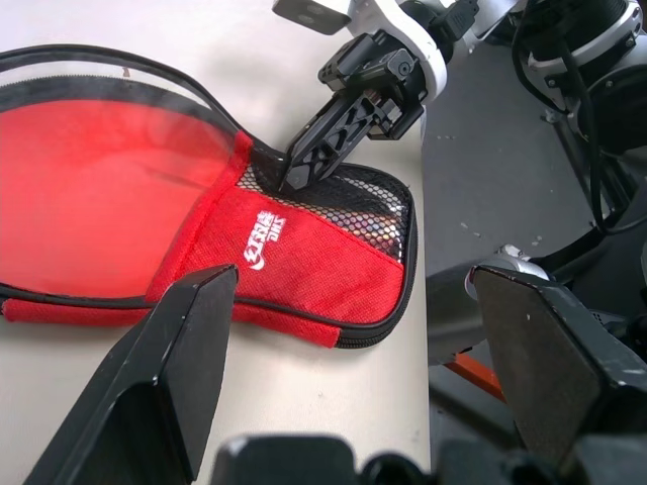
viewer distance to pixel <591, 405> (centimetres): 6.1
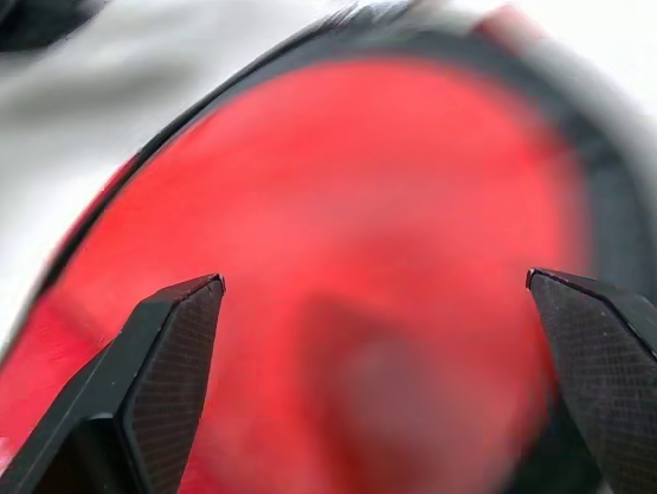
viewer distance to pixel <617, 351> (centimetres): 7.2
